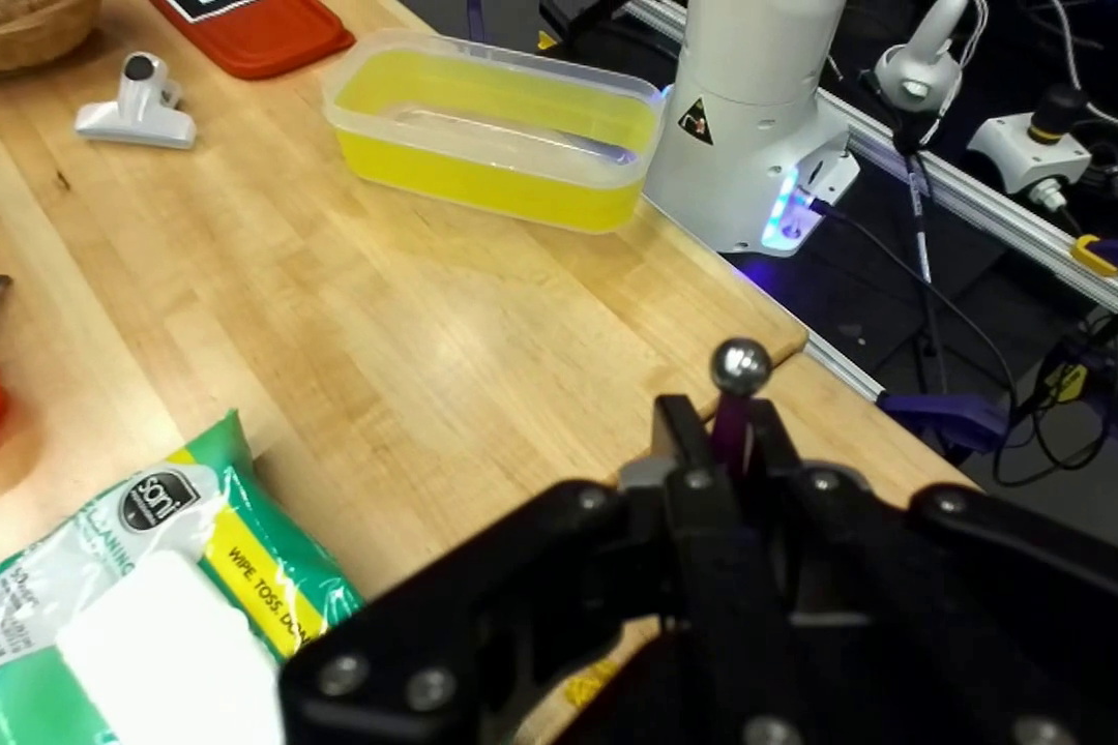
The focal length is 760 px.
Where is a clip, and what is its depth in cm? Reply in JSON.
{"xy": [137, 115], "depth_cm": 56.8}
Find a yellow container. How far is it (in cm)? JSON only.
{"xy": [486, 191], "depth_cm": 53.3}
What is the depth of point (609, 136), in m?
0.577
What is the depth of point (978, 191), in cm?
69.4
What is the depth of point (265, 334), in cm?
49.1
